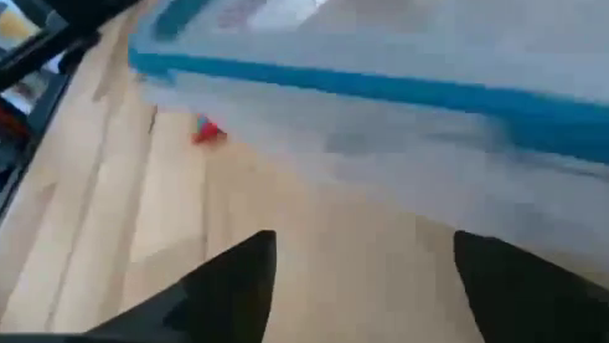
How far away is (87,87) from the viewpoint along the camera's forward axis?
0.41 metres

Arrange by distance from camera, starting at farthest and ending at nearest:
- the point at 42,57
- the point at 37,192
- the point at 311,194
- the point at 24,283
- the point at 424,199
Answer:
the point at 42,57
the point at 37,192
the point at 24,283
the point at 311,194
the point at 424,199

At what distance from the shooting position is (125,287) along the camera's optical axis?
19.4 cm

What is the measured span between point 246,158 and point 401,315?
0.385ft

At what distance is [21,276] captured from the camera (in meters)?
0.25

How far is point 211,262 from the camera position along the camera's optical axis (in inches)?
3.29

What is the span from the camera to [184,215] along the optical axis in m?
0.20

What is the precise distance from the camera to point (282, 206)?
174 millimetres

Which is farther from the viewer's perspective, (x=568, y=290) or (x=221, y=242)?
(x=221, y=242)

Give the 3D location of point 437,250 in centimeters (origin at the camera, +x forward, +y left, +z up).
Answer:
(12.6, -4.3, -2.5)

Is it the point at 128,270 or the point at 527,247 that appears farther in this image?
the point at 128,270

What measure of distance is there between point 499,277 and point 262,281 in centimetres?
5.2

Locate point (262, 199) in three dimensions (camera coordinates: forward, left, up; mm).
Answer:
(183, 18, -13)

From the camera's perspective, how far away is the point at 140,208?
0.23 metres

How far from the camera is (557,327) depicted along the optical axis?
0.06 metres

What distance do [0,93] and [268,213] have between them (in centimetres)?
56.8

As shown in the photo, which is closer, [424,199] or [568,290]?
[568,290]

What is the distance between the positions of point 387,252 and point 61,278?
187 millimetres

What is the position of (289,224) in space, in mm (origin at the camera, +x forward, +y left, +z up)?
(165, 6, -22)

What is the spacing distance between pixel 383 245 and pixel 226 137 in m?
0.12

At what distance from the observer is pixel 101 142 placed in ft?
1.02

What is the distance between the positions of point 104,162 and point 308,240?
0.640 feet

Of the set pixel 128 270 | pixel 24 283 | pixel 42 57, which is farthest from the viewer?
pixel 42 57
